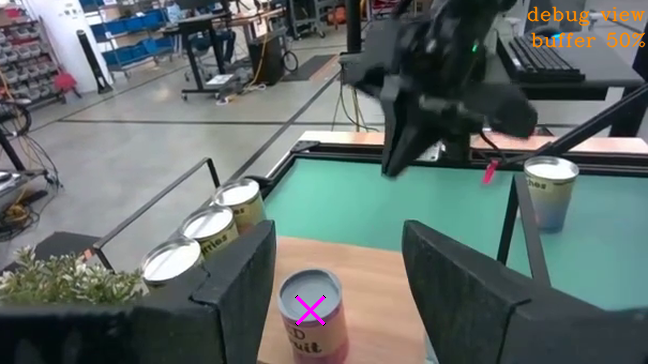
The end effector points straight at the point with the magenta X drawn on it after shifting 0.01 m to the left and 0.17 m down.
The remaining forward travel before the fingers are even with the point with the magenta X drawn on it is 0.16 m.
